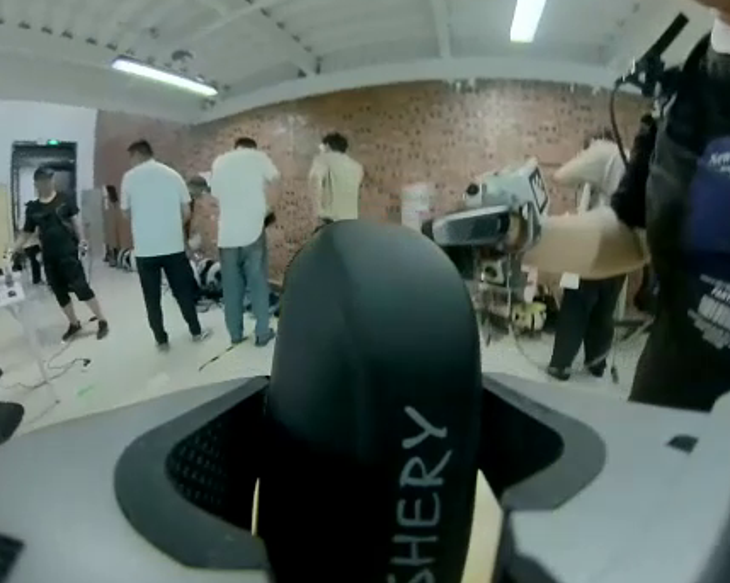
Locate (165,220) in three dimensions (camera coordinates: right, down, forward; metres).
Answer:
(-1.491, -0.482, 1.579)

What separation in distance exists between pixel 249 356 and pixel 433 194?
2.08 metres

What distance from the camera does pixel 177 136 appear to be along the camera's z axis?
3183 millimetres

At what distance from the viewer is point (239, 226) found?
1.73m

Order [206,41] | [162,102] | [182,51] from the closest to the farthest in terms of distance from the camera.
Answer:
1. [182,51]
2. [206,41]
3. [162,102]

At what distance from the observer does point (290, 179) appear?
2.78 metres

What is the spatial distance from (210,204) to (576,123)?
15.091 ft

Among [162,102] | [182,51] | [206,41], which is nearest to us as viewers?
[182,51]

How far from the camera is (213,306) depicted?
281.4 centimetres

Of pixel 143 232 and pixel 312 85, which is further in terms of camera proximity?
pixel 312 85

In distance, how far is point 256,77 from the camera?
2477 millimetres

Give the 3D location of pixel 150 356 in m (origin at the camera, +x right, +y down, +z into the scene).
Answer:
(-1.719, 0.587, 1.743)

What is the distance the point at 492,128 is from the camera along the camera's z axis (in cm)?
188.5

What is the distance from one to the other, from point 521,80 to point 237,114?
3444 mm

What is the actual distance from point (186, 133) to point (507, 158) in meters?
4.54

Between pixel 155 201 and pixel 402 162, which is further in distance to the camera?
pixel 402 162

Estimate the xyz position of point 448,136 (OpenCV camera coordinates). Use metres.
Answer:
(0.792, -1.425, 2.054)

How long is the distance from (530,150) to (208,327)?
136.16 inches

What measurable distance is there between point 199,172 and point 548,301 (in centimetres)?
468.6

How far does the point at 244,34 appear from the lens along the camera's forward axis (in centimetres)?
156.2

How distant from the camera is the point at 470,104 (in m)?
1.87

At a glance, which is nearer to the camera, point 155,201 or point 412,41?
point 155,201

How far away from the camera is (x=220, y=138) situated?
2.94 metres
